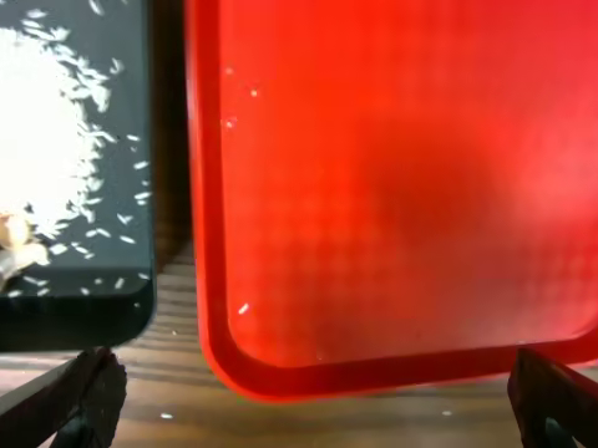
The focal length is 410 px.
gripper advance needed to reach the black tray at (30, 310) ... 9.3 centimeters
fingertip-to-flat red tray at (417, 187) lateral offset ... 5.9 centimeters right
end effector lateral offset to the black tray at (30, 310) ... 14.6 centimeters left
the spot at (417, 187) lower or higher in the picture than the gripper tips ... higher
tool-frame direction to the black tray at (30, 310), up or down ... down
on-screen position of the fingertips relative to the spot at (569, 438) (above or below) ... above
